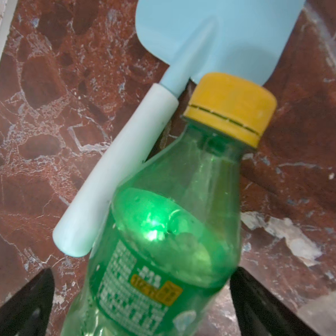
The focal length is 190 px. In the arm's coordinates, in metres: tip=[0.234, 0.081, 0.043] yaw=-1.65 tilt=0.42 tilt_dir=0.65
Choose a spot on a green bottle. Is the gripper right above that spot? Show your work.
Green bottle: at (165, 237)
Going straight down, the gripper lands at: (140, 281)
Offset right in the image ≈ 0.015 m
Offset up in the image ≈ 0.032 m
Image right, in the arm's axes = (cos(yaw), sin(yaw)) = (cos(-1.65), sin(-1.65)) = (-0.079, -0.997)
Image up, in the arm's axes = (-sin(yaw), cos(yaw)) = (0.997, -0.079)
Move = offset right × image right + offset up × image up = 0.015 × (-0.079, -0.997) + 0.032 × (0.997, -0.079) = (0.031, -0.017) m
New position = tip + move = (0.234, 0.081) + (0.031, -0.017) = (0.265, 0.064) m
Length of the move = √(0.031² + (-0.017)²) = 0.035 m
Lined up (within 0.02 m)? 0.035 ≥ 0.02, so no
